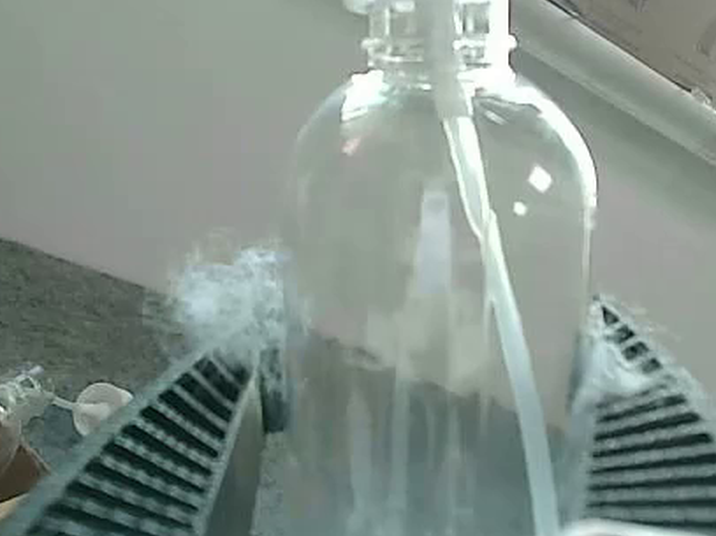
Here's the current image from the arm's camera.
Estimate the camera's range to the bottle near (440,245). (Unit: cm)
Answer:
10.4 cm.
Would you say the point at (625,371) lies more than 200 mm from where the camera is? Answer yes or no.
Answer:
no
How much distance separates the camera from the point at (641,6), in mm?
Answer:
It's 526 mm away.
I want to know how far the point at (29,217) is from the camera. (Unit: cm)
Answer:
Its depth is about 44.9 cm.
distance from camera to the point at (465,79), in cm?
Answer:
It's 10.3 cm away.
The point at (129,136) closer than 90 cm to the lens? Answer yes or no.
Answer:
yes
